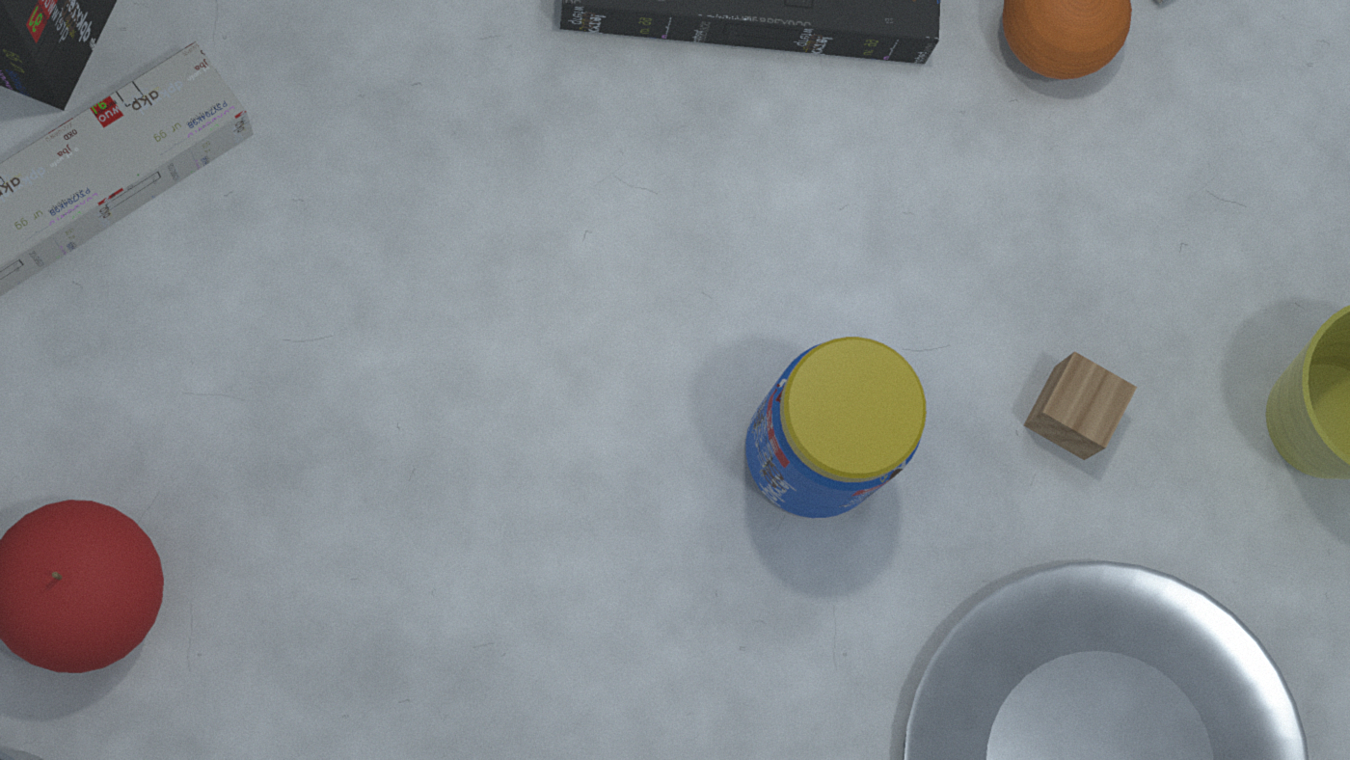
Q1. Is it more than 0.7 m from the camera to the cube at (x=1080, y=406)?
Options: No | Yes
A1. Yes

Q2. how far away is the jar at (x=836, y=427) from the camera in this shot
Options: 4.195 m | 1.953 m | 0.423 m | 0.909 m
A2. 0.909 m

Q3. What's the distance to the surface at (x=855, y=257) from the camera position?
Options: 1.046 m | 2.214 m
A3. 1.046 m

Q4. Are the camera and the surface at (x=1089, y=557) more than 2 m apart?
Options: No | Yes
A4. No

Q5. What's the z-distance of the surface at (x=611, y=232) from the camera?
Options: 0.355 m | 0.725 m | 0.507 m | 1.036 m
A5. 1.036 m

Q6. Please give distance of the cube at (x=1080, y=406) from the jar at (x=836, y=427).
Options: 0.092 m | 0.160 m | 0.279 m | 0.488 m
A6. 0.160 m

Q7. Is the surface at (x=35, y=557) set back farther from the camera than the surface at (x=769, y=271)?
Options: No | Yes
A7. No

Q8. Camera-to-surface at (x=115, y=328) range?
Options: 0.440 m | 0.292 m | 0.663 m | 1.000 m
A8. 1.000 m

